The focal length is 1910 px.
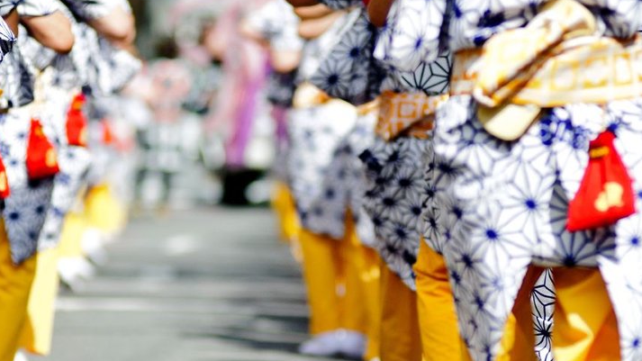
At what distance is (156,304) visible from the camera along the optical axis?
12.7 meters

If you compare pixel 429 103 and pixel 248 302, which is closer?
pixel 429 103

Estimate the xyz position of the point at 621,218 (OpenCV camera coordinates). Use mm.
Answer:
(604, 76, 3845)

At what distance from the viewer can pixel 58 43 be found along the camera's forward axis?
18.0 ft

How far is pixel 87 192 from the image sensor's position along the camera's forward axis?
13.7 metres

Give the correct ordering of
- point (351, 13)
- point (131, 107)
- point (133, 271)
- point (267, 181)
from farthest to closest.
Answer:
point (267, 181) > point (131, 107) > point (133, 271) > point (351, 13)

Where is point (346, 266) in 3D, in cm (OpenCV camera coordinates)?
(13, 45, 997)

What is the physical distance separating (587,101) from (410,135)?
238 centimetres

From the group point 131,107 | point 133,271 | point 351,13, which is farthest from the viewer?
point 131,107

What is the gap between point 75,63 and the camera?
26.0 ft

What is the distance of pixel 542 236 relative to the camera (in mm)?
3906

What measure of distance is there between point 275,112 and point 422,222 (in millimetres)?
5954

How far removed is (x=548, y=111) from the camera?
3.92 metres

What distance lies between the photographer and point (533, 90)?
3.90 metres

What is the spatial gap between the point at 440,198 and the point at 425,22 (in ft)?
1.26

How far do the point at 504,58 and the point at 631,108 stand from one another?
284 millimetres

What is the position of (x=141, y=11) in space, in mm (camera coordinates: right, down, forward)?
(-4101, -3872, 43628)

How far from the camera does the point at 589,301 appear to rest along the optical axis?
155 inches

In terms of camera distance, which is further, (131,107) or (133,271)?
(131,107)

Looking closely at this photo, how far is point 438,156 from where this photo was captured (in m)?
4.11

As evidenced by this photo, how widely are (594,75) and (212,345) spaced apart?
6.62 meters

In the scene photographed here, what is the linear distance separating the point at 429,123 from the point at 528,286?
212cm

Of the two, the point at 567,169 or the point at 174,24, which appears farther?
the point at 174,24
